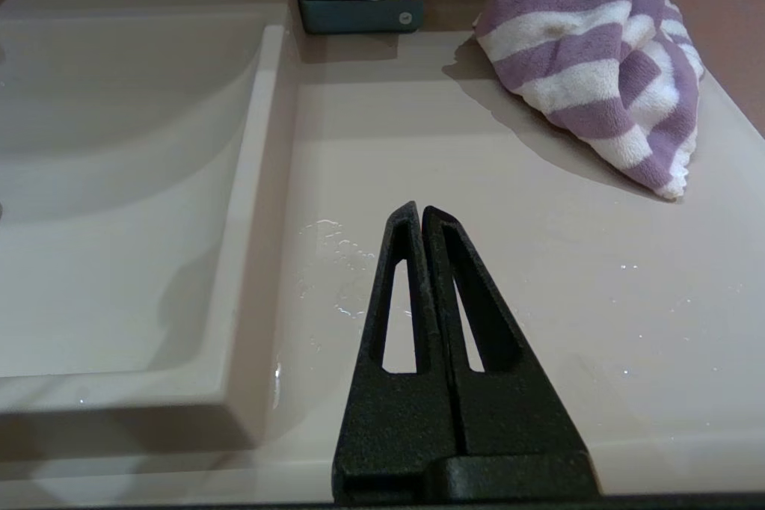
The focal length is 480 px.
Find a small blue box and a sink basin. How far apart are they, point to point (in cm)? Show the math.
Small blue box: at (332, 13), depth ≈ 42.9 cm
Sink basin: at (96, 126), depth ≈ 41.3 cm
Gap in the image plane ≈ 22.7 cm
Depth gap = 42.9 - 41.3 = 1.6 cm
Straight-line distance = √(gap in the image plane² + depth gap²) = √(22.7² + 1.6²) = 22.8 cm
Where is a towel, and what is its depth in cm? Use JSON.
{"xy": [582, 34], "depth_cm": 32.8}
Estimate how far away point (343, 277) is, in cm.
29.9
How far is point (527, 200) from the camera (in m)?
0.33
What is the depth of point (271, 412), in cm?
25.0
